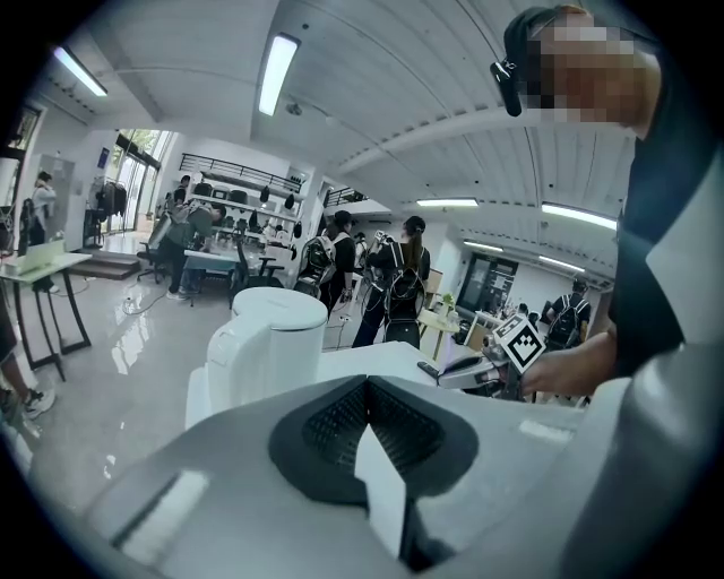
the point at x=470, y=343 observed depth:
304.5 cm
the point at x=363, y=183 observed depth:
356.3 cm
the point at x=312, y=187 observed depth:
305.3 cm
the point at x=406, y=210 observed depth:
420.9 cm
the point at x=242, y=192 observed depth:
223.3 cm
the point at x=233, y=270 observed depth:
185.2 cm
